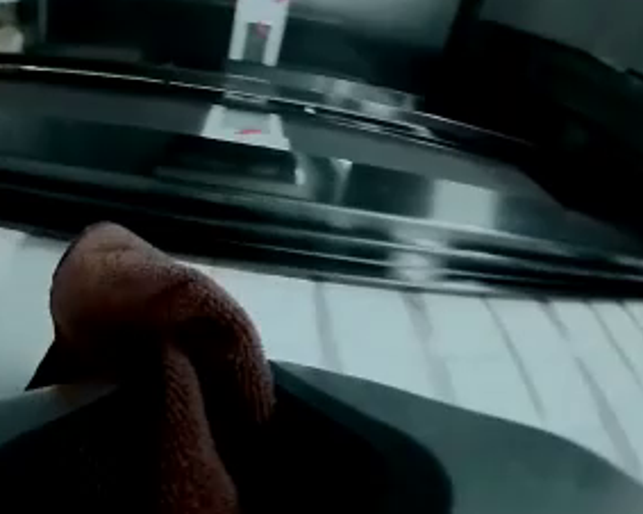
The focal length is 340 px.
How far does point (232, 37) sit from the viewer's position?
1.530 metres

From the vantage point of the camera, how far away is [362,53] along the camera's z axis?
1720mm

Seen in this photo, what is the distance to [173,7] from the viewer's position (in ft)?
4.467

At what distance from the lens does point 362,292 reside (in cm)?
22.1

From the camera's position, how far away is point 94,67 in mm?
831

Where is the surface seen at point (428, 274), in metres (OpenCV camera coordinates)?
(0.072, 0.012, 0.238)

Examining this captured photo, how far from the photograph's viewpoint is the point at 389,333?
0.205 metres

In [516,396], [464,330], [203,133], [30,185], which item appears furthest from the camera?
[203,133]

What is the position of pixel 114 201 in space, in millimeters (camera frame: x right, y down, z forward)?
(-119, -30, 173)

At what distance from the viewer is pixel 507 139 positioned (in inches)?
47.27

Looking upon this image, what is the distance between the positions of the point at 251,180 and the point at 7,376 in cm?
16.8

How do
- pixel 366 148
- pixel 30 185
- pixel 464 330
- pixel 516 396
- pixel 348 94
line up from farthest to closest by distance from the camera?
pixel 348 94, pixel 366 148, pixel 464 330, pixel 516 396, pixel 30 185

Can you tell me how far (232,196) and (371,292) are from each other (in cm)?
10.5

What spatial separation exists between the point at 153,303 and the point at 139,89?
107.4 cm

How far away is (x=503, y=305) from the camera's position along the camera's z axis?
0.255 m

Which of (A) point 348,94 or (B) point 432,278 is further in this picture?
(A) point 348,94

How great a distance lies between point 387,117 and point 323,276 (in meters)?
1.011

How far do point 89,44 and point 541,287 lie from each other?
7.043ft

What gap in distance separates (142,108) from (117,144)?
2.534 ft

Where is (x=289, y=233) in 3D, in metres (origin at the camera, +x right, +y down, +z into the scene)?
(-0.019, -0.014, 0.206)

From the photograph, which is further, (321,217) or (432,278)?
(432,278)

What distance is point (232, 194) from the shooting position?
0.622ft

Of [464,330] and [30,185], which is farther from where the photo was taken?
[464,330]
